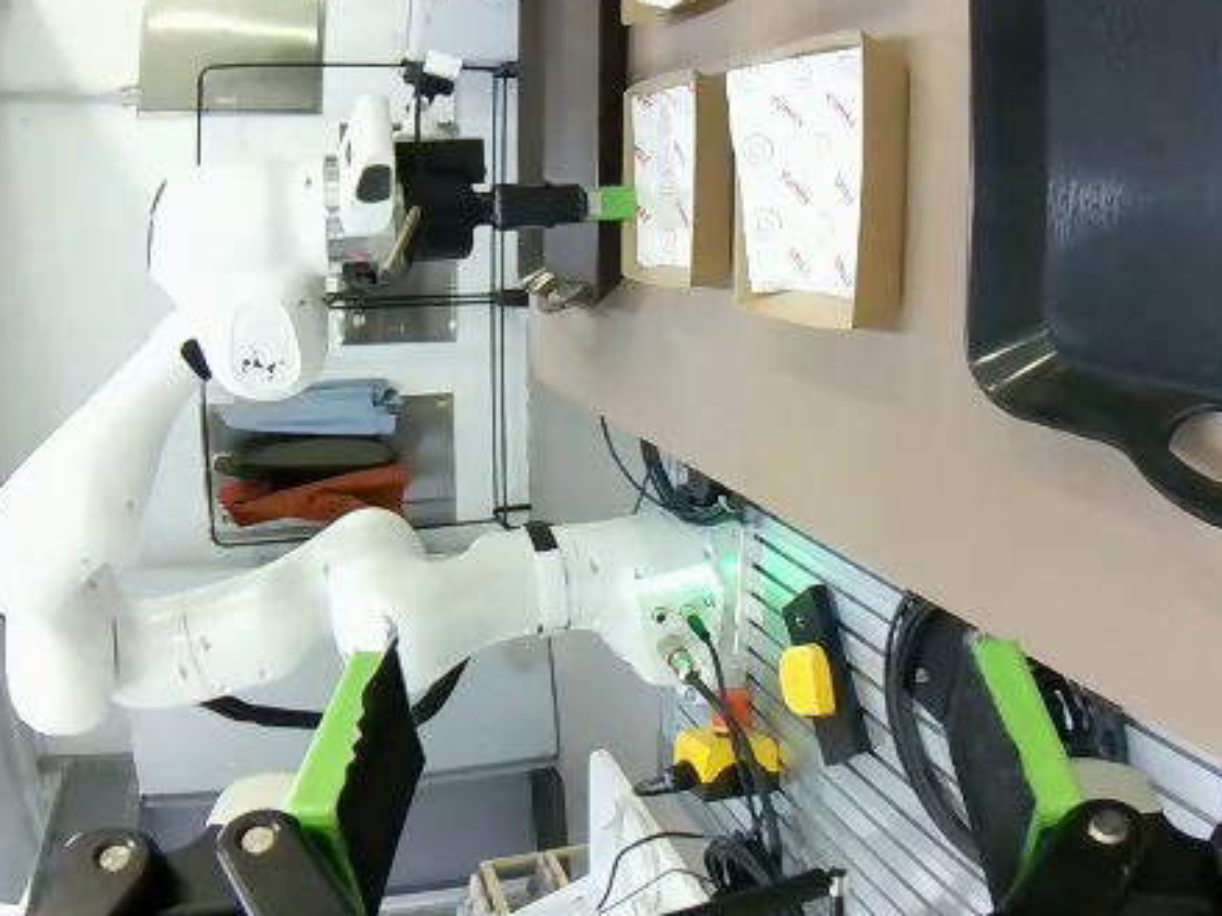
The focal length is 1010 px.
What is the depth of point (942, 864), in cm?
68.1
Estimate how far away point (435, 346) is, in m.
4.086
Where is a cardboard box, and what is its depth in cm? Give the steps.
Location: (819, 109)
Edges: (816, 40), (816, 327)
Size in pixels = 327 - 40 = 287 px
Physical size: about 14.9 cm
Distance = focal length * physical size / size in pixels = 1010 * 14.9 / 287 = 52.4 cm
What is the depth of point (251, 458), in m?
3.834
